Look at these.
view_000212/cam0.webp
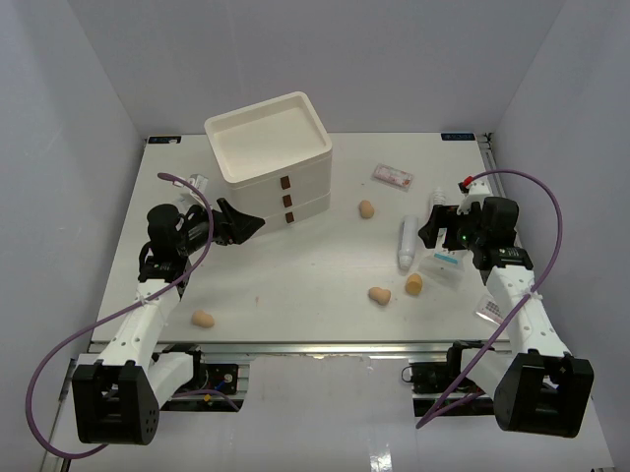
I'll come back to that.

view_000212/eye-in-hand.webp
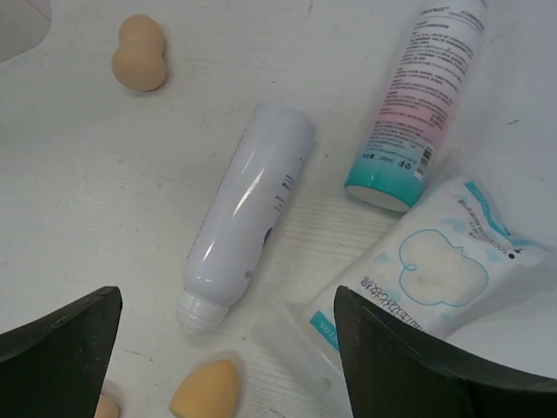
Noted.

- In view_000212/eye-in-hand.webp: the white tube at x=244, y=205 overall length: 15 centimetres.
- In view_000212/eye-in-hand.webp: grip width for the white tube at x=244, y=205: 4 centimetres.
